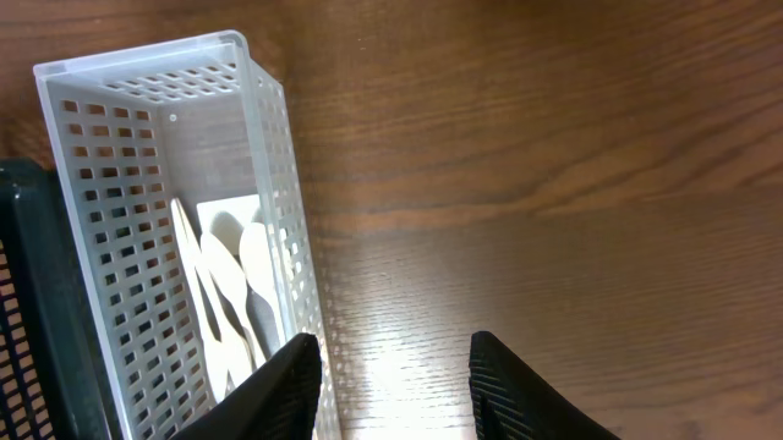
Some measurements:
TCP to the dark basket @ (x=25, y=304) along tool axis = 18.5 cm
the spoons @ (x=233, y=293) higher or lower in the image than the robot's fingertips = higher
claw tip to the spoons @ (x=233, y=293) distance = 25.0 cm
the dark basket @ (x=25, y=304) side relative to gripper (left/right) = left
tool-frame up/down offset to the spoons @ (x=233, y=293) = down: 11.3 cm
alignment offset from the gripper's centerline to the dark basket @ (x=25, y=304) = left: 29.3 cm and down: 12.4 cm
